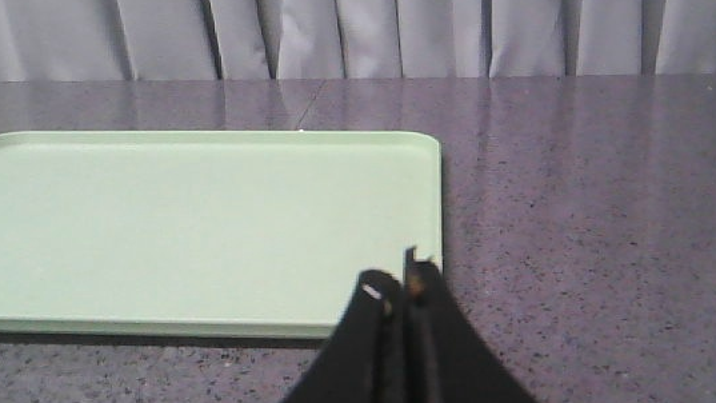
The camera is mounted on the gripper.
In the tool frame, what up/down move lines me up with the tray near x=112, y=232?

It's 12.3 cm down.

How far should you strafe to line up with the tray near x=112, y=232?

17.1 cm left or so.

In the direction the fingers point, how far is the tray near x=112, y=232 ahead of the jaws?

Still 25.3 cm.

